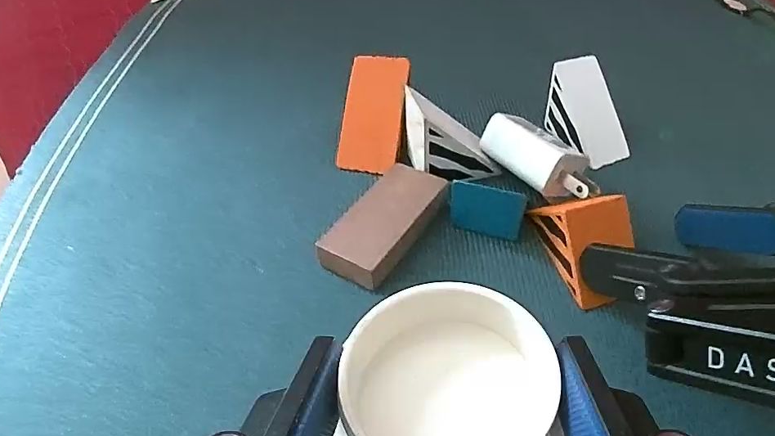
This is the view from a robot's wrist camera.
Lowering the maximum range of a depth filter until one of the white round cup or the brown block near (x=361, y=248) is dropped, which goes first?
the brown block
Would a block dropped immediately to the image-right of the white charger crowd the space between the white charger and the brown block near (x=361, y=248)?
no
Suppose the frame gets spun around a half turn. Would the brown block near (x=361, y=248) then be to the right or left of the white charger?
right
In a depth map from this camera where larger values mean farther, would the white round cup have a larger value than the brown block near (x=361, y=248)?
no
